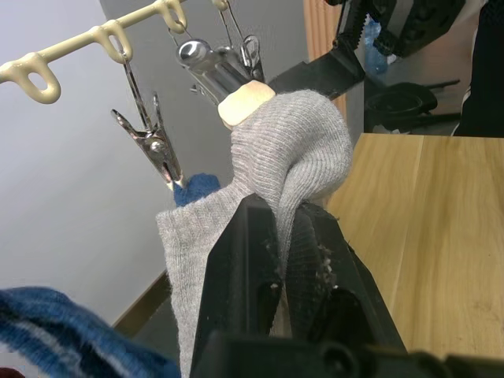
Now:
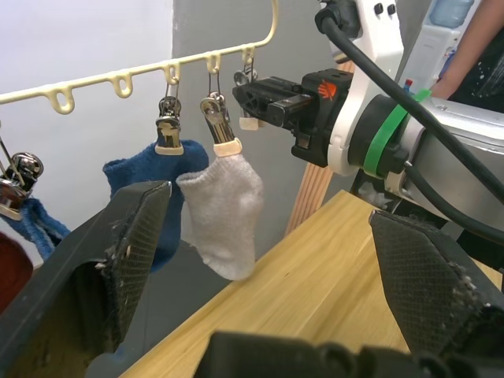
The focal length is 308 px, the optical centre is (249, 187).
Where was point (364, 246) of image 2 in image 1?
[416, 177]
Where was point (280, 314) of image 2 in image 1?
hidden
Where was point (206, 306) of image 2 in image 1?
hidden
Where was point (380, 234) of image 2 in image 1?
on the gripper
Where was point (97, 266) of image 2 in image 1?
on the gripper
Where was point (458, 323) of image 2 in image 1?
on the gripper
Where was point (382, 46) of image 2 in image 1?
out of view
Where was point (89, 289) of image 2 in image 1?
on the gripper
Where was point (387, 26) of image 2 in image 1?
out of view
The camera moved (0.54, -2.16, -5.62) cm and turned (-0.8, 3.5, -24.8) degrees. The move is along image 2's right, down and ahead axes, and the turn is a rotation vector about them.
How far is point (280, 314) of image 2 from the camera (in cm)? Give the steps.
Same point in image 1: hidden, so can't triangulate
Depth by eye ≈ 35.3 cm
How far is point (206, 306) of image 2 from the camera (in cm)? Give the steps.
Same point in image 1: hidden, so can't triangulate
Depth by eye ≈ 34.9 cm
